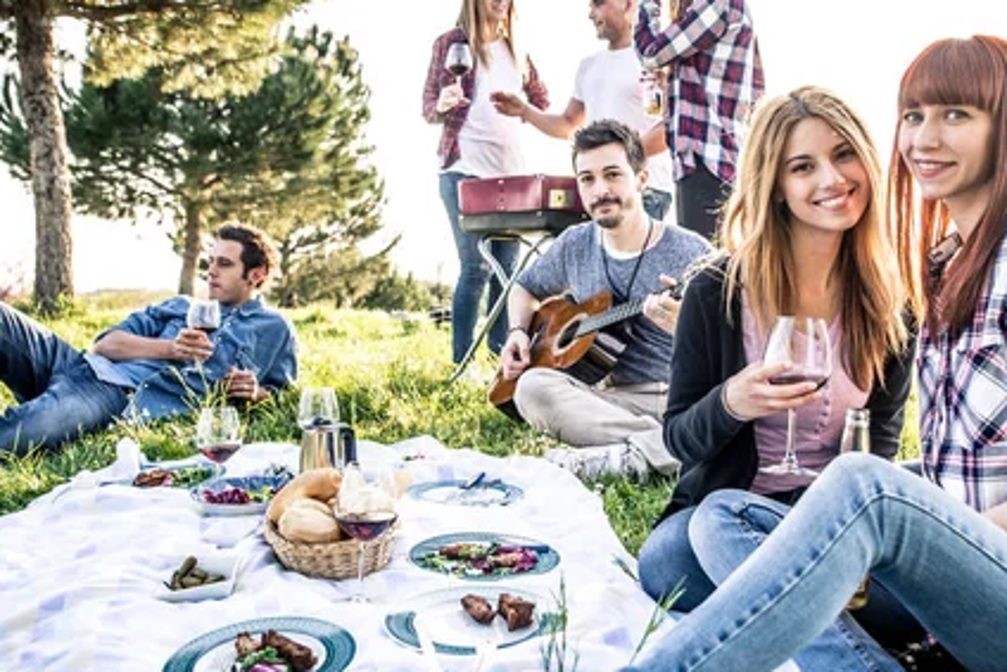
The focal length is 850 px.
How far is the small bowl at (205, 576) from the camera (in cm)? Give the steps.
Opposite edges: (158, 594), (235, 585)
True size ≈ 24.9 cm
Size in the image = √((235 − 158)² + (594 − 585)²) = 78 px
Distance from the camera = focal length × true size ÷ size in the image = 850 × 24.9 ÷ 78 = 271.3 cm
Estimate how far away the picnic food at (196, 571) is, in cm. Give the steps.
Opposite edges: (165, 585), (224, 573)
True size ≈ 19.1 cm
Size in the image = √((224 − 165)² + (585 − 573)²) = 60 px
Distance from the camera = focal length × true size ÷ size in the image = 850 × 19.1 ÷ 60 = 270.6 cm
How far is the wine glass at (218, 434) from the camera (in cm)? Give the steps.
Opposite edges: (219, 404), (219, 463)
True size ≈ 21.6 cm
Size in the image = 463 − 404 = 59 px
Distance from the camera = focal length × true size ÷ size in the image = 850 × 21.6 ÷ 59 = 311.2 cm
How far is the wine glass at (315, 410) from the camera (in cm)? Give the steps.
Opposite edges: (297, 407), (339, 407)
True size ≈ 16.4 cm
Size in the image = 339 − 297 = 42 px
Distance from the camera = focal length × true size ÷ size in the image = 850 × 16.4 ÷ 42 = 331.9 cm
